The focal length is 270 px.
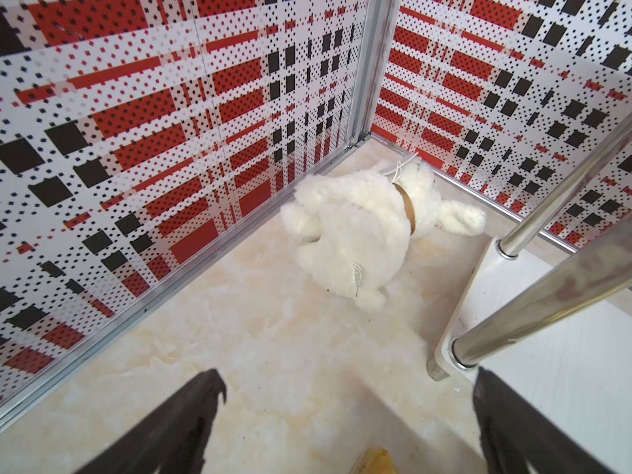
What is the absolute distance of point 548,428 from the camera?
0.060 m

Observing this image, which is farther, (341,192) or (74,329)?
(74,329)

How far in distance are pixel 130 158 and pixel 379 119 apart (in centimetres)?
47.4

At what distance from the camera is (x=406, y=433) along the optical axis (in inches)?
10.61

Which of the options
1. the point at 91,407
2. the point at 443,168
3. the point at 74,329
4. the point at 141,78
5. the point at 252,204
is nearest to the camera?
the point at 141,78

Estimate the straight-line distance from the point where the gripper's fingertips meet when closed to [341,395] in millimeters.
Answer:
221

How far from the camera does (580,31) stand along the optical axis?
31.3 cm

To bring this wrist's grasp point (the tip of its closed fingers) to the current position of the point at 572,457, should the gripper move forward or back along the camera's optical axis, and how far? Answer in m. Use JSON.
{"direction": "back", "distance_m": 0.042}

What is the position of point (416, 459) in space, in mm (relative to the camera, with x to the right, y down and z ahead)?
(101, 207, 258)

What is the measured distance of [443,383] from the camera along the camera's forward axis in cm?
29.7

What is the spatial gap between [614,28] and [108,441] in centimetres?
69.5

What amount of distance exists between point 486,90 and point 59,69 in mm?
530

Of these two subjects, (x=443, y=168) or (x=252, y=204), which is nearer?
(x=252, y=204)

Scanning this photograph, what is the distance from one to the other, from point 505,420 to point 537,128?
51.0cm

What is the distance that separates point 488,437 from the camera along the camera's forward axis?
0.261 feet

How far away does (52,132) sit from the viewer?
22.2 centimetres

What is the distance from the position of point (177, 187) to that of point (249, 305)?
0.160 m

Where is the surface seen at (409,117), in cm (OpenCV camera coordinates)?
(19.6, -23.4, 53.5)

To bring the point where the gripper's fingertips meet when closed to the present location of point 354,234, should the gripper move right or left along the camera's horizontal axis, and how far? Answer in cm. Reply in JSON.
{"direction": "right", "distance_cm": 3.1}

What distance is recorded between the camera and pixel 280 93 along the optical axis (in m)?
0.382

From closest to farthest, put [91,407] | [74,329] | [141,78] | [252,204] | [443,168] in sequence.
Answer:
[141,78], [91,407], [74,329], [252,204], [443,168]

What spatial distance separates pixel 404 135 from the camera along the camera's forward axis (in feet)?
1.850

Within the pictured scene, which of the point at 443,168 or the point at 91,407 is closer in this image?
the point at 91,407

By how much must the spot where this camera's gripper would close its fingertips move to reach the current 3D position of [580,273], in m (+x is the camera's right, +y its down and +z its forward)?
(0.142, -0.030, 0.043)

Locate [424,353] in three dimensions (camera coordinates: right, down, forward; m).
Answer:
(0.134, 0.133, 0.315)

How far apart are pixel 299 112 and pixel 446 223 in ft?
0.934

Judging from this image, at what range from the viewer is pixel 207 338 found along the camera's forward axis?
313mm
